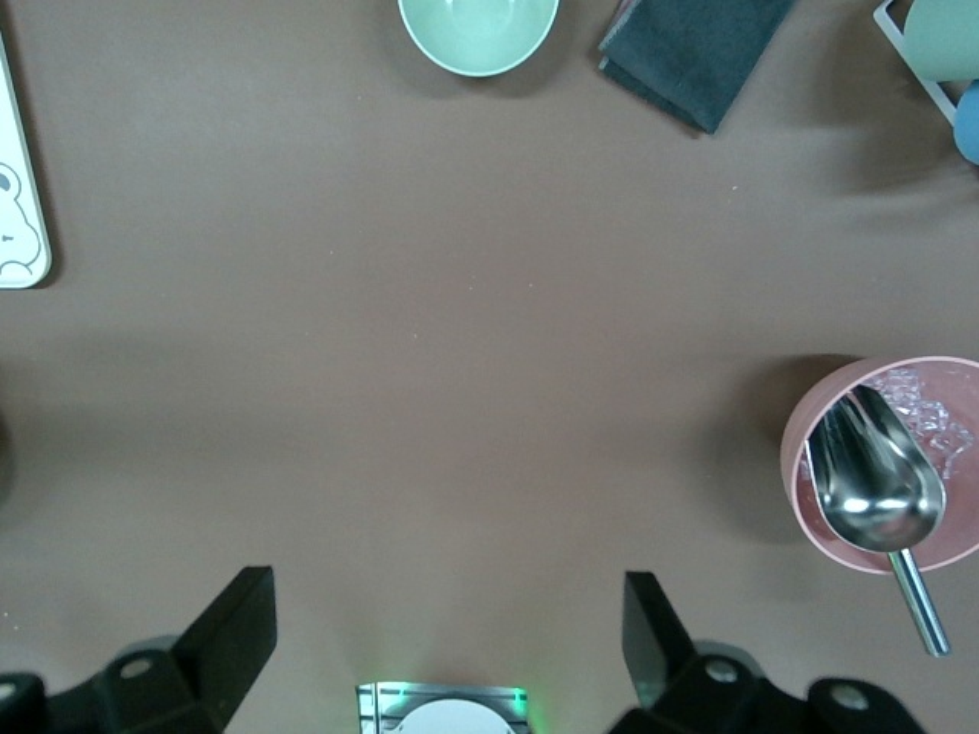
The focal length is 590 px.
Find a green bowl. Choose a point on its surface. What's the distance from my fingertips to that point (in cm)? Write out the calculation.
Where the fingertips would meet: pixel (454, 585), depth ~ 16.4 cm
Green bowl: pixel (470, 37), depth ~ 47.5 cm
Ahead = object depth - fingertip depth = 47.5 - 16.4 = 31.1 cm
Right of the fingertips ~ -0.8 cm
Down from the fingertips ~ -32.8 cm
Straight-line distance = sqrt(ahead**2 + right**2 + down**2) = sqrt(31.1**2 + (-0.8)**2 + (-32.8)**2) = 45.2 cm
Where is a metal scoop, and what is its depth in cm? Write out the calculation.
Position in the image: (878, 485)
Opposite edges: (864, 548), (944, 488)
Size in pixels = sqrt((944 - 864)**2 + (548 - 488)**2) = 100 px
Real size ~ 8.2 cm
Depth = focal length * real size / size in pixels = 590 * 8.2 / 100 = 48.4 cm
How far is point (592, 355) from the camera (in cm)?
55.8
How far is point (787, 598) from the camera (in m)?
0.623
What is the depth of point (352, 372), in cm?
57.1
